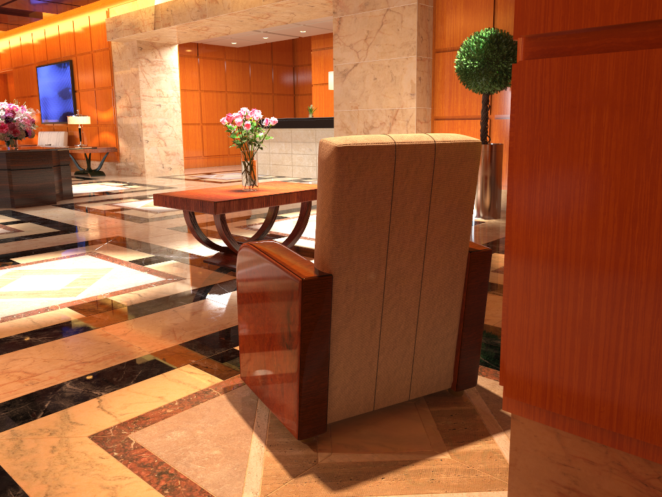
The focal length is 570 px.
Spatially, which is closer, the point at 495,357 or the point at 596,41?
the point at 596,41

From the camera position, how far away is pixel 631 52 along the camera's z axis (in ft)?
3.46

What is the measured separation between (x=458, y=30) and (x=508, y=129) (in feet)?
4.36

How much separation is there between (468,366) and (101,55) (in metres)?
12.5

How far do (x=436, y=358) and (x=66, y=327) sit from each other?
1940 millimetres

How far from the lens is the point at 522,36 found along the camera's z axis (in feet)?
3.93

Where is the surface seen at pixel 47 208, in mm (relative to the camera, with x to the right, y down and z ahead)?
(-3637, -224, 7349)

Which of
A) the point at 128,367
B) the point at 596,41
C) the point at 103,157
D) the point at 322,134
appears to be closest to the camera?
the point at 596,41

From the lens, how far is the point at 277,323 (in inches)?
71.4

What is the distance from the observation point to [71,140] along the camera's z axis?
1398 cm

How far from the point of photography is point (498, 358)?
8.09 ft

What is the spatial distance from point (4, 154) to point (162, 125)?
5.00 m

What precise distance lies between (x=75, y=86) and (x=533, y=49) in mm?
14142

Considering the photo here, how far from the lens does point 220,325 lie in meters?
2.92

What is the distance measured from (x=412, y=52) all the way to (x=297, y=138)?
4548 mm

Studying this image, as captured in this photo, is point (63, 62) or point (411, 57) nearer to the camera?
point (411, 57)

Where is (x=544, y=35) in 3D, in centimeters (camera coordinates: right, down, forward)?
(44, -39, 118)

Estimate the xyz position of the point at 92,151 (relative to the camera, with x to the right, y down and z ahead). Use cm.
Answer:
(-491, -152, 1180)

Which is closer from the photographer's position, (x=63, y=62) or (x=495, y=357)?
(x=495, y=357)

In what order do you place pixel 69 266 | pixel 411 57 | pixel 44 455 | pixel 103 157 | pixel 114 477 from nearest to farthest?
1. pixel 114 477
2. pixel 44 455
3. pixel 69 266
4. pixel 411 57
5. pixel 103 157

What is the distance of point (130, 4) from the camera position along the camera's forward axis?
37.6 feet

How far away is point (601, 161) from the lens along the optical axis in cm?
111

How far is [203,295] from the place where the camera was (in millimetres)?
3440
